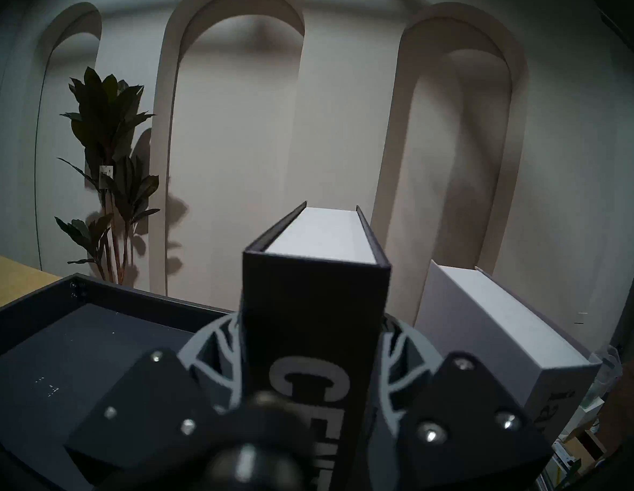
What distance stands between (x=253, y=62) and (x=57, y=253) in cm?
207.8

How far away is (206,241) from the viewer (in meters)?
1.684

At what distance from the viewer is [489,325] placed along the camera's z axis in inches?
5.47

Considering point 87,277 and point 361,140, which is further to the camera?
point 361,140

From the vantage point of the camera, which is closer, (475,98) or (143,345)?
(143,345)

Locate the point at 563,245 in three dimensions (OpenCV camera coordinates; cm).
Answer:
(153.9, 0.6, 141.2)

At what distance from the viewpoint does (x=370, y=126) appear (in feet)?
4.271

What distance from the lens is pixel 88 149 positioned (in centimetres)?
117.1

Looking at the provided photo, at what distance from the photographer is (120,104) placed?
1.106 m

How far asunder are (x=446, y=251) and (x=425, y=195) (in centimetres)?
38.4

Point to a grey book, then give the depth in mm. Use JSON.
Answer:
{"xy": [497, 328], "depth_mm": 131}

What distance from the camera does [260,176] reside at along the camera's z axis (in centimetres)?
156.2

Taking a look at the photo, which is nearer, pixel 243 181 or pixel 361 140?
pixel 361 140

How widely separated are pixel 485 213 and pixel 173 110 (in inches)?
81.38

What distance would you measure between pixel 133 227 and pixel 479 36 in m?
2.422

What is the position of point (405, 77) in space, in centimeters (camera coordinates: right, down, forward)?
(51.7, -97.3, 140.5)

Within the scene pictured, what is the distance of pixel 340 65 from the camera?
1.232 metres

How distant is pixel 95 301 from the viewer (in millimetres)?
428
